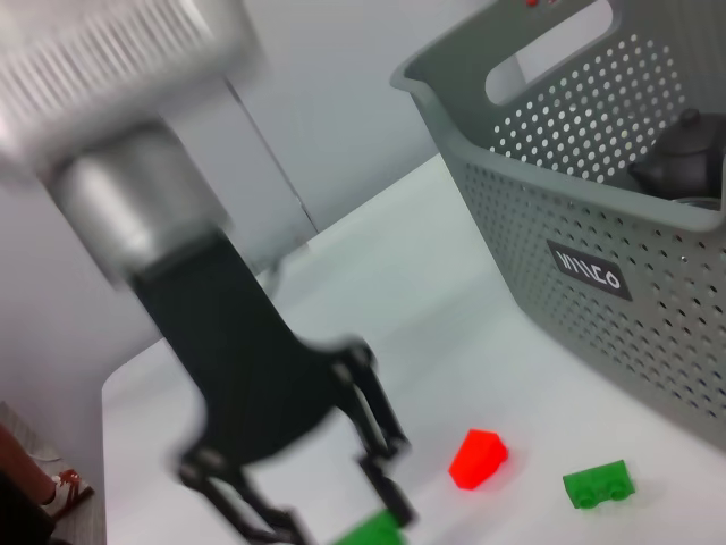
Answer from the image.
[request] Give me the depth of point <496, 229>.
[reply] 423 millimeters.
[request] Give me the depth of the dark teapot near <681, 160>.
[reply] 481 millimeters.
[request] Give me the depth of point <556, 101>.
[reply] 499 millimeters.
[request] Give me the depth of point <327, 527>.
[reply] 426 millimeters.
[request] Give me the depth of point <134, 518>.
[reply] 532 millimeters.
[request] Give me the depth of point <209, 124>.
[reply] 746 millimeters.
